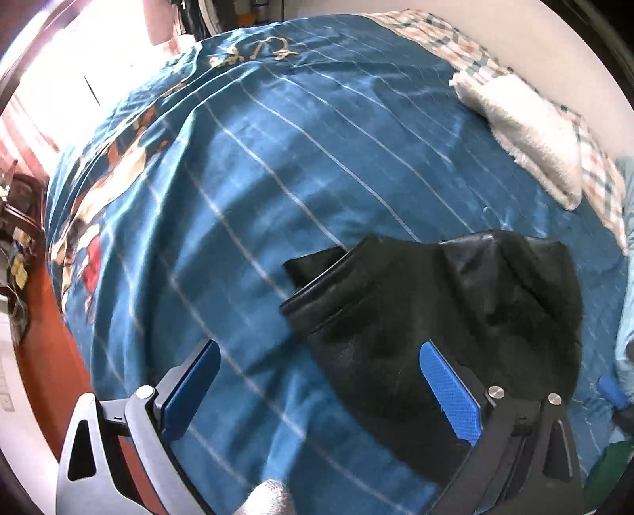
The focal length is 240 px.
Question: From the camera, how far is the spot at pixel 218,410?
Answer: 6.1 in.

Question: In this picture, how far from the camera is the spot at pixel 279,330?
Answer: 7.3 in.

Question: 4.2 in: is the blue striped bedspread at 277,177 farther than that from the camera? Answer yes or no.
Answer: Yes.

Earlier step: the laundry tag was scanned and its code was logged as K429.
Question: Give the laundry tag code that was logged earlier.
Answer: K429

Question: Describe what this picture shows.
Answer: A wide-angle view of a bed with a blue striped cover, a black garment and a white cloth lying on it, and gripper jaws reaching in from the bottom edge.

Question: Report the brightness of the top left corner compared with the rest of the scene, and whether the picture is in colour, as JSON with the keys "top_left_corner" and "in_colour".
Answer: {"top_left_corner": "brighter, washed out", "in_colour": true}

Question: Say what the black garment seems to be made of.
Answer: Leather or imitation leather

